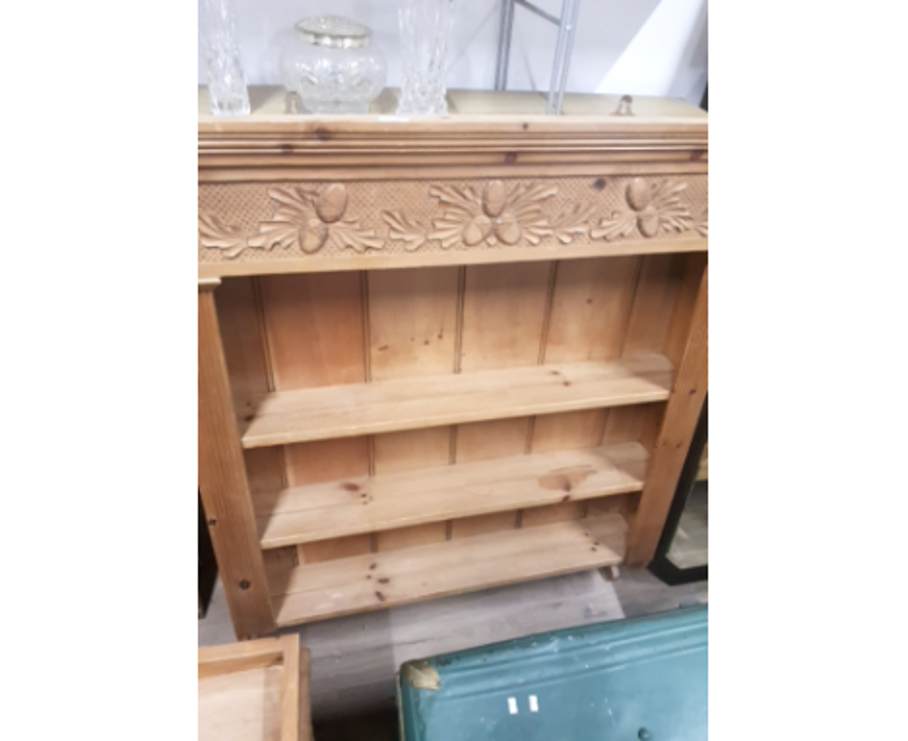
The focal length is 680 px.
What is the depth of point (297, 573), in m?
1.82
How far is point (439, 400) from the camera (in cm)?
156.4
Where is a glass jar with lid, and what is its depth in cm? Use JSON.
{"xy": [332, 64], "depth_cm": 111.2}
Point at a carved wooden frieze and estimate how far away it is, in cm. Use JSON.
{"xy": [443, 214], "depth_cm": 123.6}
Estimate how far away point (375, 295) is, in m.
1.46
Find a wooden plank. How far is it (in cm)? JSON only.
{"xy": [456, 398], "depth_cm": 157.4}
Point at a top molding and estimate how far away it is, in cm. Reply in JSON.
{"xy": [451, 134], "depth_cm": 113.7}
